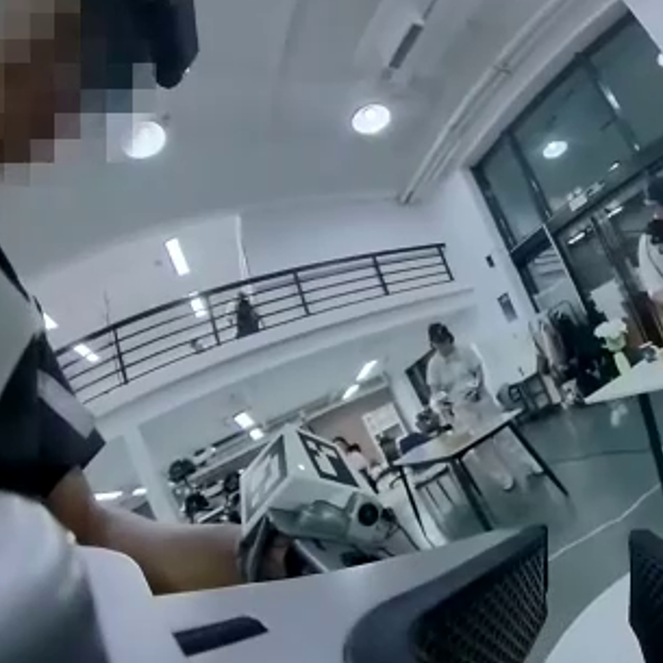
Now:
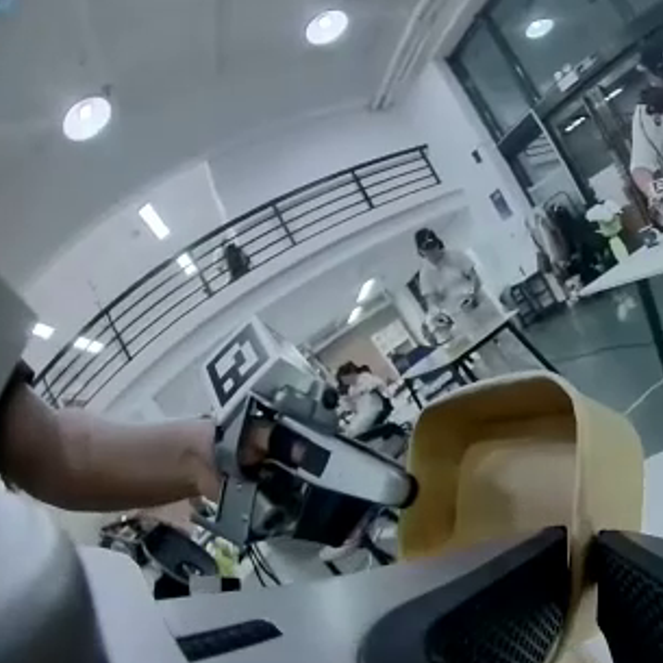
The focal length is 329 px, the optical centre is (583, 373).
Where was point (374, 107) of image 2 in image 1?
[402, 201]
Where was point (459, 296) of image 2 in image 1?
[463, 390]
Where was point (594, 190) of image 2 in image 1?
[595, 302]
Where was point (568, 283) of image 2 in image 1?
[564, 387]
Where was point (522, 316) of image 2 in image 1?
[519, 415]
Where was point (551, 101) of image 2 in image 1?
[561, 218]
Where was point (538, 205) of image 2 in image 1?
[542, 311]
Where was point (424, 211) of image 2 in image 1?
[436, 305]
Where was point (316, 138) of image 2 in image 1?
[345, 219]
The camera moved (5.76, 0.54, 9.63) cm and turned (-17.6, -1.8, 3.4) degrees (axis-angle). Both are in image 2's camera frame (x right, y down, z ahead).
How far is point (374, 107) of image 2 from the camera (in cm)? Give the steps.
Same point in image 1: (402, 201)
Lens distortion: too large to triangulate
Depth ≈ 363.2 cm
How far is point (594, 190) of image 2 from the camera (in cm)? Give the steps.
Same point in image 1: (595, 302)
Lens distortion: too large to triangulate
Depth ≈ 373.8 cm
